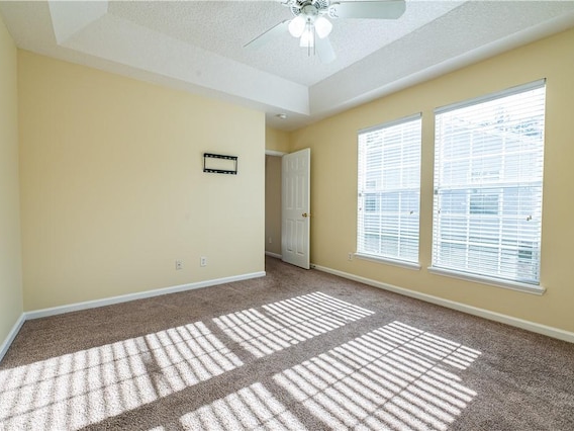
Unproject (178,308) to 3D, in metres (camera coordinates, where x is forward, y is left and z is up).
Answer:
(2.91, 1.15, -0.98)

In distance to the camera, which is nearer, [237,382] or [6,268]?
[237,382]

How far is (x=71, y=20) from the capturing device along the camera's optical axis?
2.33m

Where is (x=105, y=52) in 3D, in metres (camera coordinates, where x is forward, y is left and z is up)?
(2.64, 1.75, 1.58)

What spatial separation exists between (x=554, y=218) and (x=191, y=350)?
3149mm

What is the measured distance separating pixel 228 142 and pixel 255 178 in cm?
65

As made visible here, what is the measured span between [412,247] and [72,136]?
3.93m

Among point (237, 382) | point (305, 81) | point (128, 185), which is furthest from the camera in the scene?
point (305, 81)

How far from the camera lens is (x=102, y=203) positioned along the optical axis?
115 inches

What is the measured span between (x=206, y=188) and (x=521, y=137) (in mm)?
3407

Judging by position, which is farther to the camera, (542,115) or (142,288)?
(142,288)

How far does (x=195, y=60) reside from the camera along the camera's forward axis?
3.15 meters

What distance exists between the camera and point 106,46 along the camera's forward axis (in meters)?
2.64

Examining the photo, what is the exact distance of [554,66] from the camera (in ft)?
7.75

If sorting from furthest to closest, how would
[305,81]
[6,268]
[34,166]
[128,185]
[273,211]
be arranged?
[273,211] → [305,81] → [128,185] → [34,166] → [6,268]

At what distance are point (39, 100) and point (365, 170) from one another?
375 centimetres

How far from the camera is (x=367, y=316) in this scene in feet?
9.19

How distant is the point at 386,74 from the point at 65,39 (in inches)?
127

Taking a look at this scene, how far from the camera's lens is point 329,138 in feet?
14.6

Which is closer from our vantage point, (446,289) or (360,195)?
(446,289)

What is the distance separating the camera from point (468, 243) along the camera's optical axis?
2923 millimetres

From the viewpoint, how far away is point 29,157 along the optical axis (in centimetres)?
254

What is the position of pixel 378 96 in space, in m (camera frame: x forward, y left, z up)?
(3.63, -1.19, 1.54)
